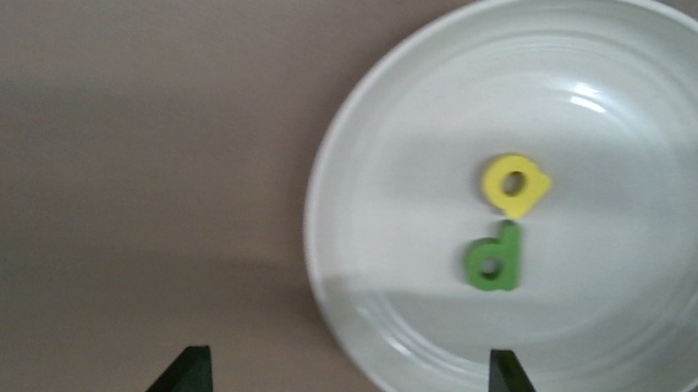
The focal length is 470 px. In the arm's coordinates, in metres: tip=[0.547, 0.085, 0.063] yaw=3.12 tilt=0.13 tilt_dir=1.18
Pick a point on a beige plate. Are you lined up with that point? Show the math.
Beige plate: pixel (676, 52)
Spot straight below the gripper: (366, 289)
Error right in the image ≈ 0.122 m
Error up in the image ≈ 0.104 m
Image right, in the arm's axes = (cos(yaw), sin(yaw)) = (cos(3.12), sin(3.12)) = (-1.000, 0.022)
Image up, in the arm's axes = (-sin(yaw), cos(yaw)) = (-0.022, -1.000)
Move = error right · image right + error up · image up = 0.122 · (-1.000, 0.022) + 0.104 · (-0.022, -1.000) = (-0.124, -0.101) m
Target = tip + move = (0.547, 0.085) + (-0.124, -0.101) = (0.423, -0.016) m
Length of the move = √((-0.124)² + (-0.101)²) = 0.160 m
Lined up (within 0.02 m)? 0.160 ≥ 0.02, so no
